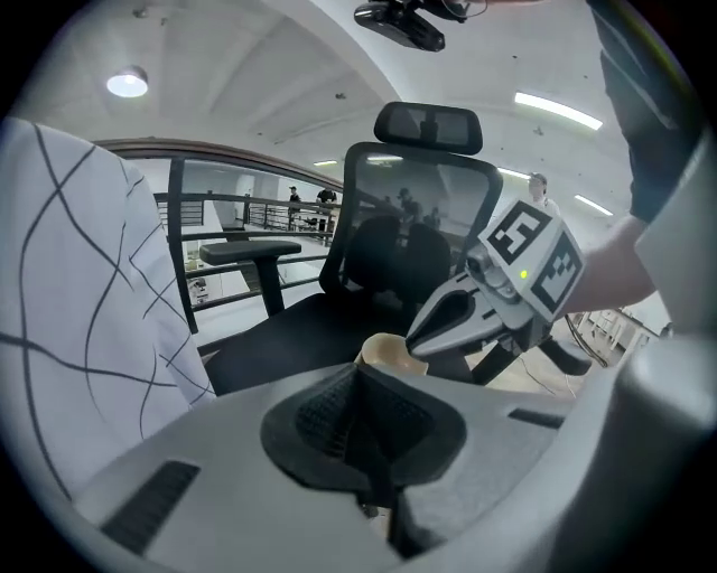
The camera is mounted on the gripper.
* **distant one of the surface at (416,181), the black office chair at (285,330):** The surface at (416,181).
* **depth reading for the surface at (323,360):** 30.3 centimetres.
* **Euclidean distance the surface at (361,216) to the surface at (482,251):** 42.5 centimetres.
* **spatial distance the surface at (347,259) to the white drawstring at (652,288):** No white drawstring visible.
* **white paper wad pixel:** Not visible.
